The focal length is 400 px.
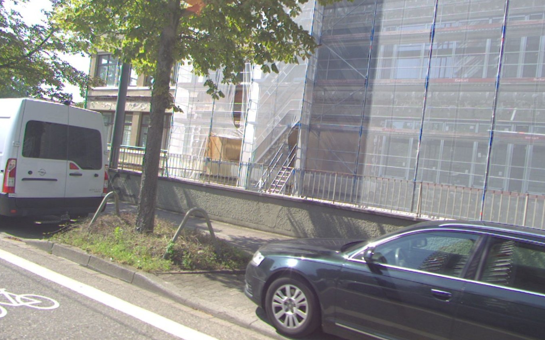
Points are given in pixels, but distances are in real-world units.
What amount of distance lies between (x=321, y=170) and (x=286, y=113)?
2990 mm

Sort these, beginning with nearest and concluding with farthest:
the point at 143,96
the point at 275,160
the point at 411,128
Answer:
the point at 411,128
the point at 275,160
the point at 143,96

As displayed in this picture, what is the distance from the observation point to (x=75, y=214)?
27.3 ft

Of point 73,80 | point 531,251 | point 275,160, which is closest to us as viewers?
point 531,251

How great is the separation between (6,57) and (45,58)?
1376mm

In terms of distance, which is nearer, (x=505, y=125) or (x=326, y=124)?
(x=505, y=125)

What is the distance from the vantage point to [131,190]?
528 inches

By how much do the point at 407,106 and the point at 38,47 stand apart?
1415 cm

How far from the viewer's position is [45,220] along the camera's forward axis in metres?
9.49

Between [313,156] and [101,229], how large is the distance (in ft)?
46.8

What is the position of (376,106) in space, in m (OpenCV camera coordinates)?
(4.43, -2.60, 16.62)

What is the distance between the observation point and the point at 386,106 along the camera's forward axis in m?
18.1

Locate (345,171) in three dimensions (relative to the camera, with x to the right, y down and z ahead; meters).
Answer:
(3.57, 0.08, 19.05)

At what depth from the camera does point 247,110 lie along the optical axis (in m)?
19.3

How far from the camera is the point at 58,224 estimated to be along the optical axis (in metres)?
8.43

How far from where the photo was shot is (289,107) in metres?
21.1

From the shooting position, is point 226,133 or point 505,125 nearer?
point 505,125

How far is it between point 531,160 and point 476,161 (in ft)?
6.40

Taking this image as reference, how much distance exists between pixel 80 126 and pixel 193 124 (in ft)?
48.1

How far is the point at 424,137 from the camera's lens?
15.6 m

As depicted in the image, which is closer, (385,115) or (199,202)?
(199,202)

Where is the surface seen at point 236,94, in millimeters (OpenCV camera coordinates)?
(-2034, -4202, 23216)

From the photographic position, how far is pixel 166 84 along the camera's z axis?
22.9ft
